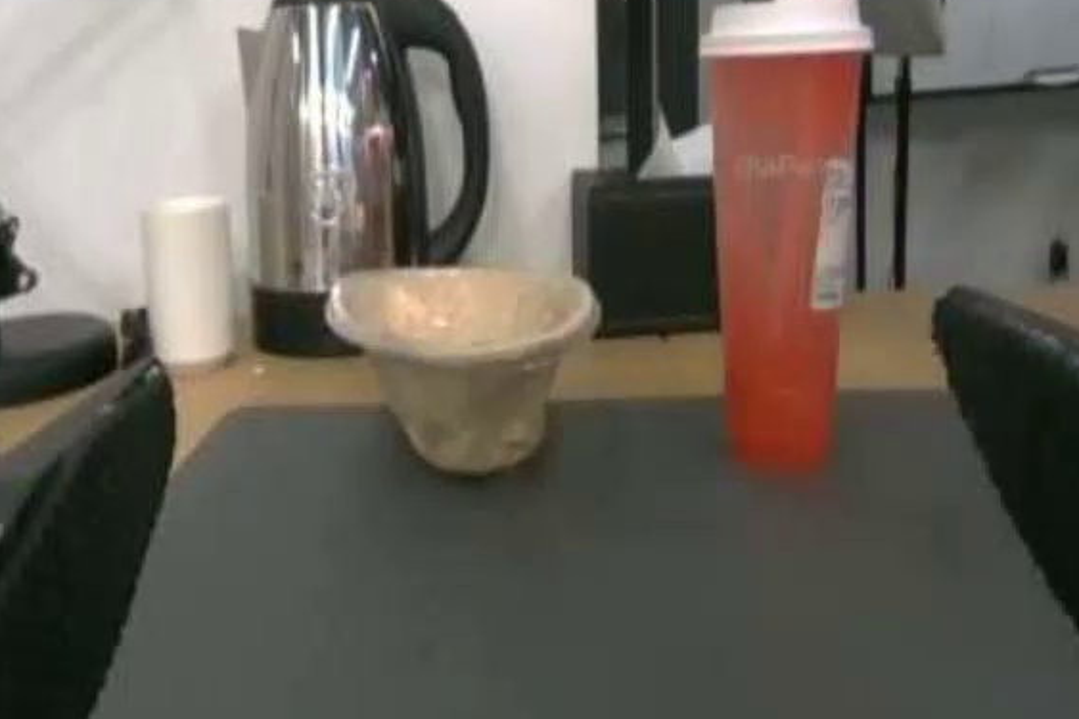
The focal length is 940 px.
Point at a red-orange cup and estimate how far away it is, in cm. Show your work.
Position in the image: (780, 58)
Edges: (718, 234), (852, 225)
Apparent size = sqrt((852 - 718)^2 + (234 - 225)^2) = 134 px
Real size: about 6.7 cm
Depth = focal length * real size / apparent size = 940 * 6.7 / 134 = 47.0 cm
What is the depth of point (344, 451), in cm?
56.9
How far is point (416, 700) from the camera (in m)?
0.34
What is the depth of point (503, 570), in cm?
42.2
